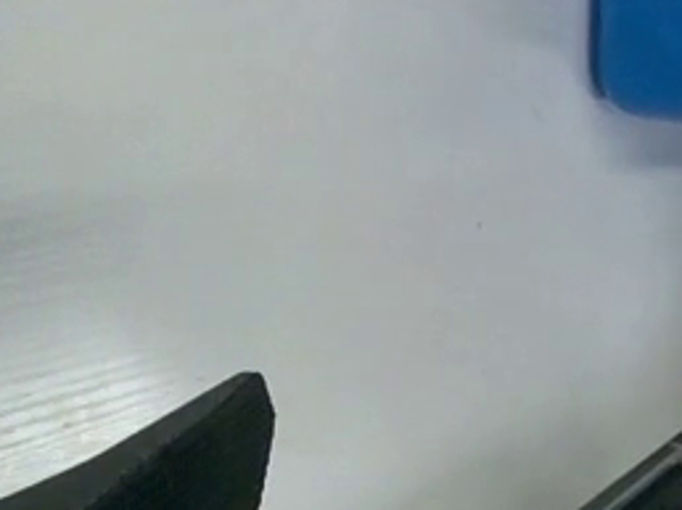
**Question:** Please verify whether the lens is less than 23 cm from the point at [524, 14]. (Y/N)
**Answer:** N

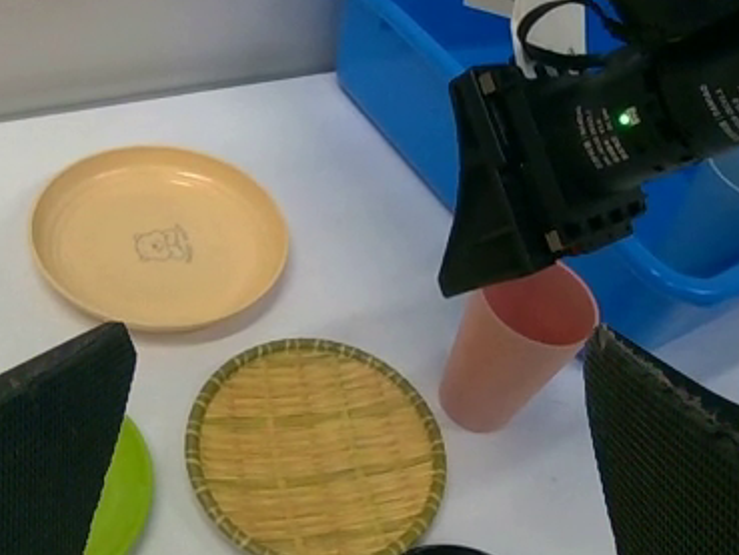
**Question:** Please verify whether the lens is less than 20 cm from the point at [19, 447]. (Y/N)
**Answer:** Y

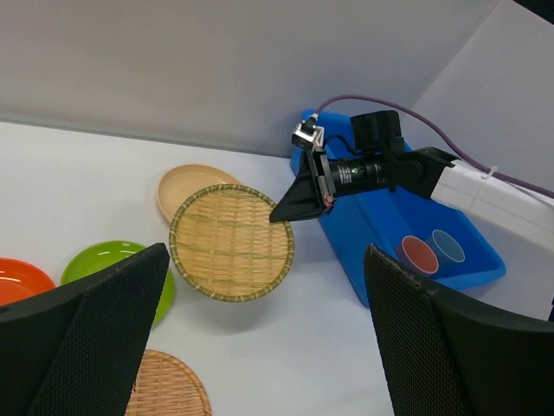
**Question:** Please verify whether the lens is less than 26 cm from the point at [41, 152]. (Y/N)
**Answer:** N

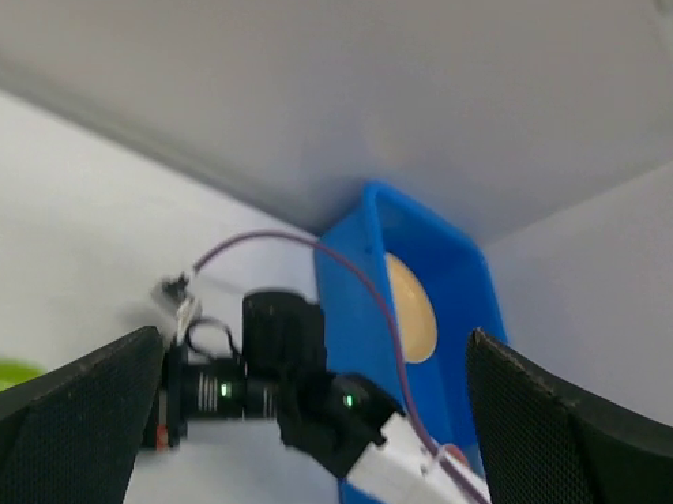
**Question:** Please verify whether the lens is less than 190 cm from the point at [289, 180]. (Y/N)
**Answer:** Y

